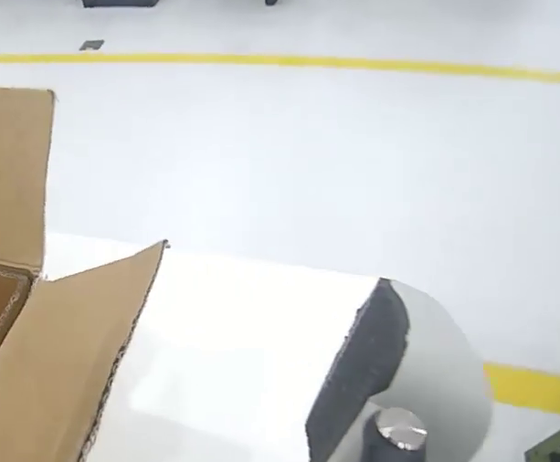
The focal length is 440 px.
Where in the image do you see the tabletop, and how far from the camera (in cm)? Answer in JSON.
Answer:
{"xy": [233, 371], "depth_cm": 39.9}

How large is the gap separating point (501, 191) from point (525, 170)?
0.153m

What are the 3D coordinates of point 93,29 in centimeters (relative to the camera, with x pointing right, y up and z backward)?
(-99.5, 110.3, -232.5)

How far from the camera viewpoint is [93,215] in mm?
1380

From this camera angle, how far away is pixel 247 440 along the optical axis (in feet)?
1.171

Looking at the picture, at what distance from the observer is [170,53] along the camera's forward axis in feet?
7.055

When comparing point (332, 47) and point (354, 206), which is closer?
point (354, 206)

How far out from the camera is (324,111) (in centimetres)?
185.5

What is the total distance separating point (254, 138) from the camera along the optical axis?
67.40 inches

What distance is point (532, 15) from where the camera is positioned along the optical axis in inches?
98.10

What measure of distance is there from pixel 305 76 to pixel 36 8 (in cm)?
176.9

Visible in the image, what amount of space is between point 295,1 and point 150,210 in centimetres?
167.5

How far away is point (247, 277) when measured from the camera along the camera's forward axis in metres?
0.474

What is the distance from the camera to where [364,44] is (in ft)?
7.338

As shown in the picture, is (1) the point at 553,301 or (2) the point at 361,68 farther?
(2) the point at 361,68

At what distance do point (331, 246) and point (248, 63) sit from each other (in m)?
1.108

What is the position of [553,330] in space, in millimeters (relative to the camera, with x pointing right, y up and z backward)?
(664, -253, -1255)

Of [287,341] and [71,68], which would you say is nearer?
[287,341]
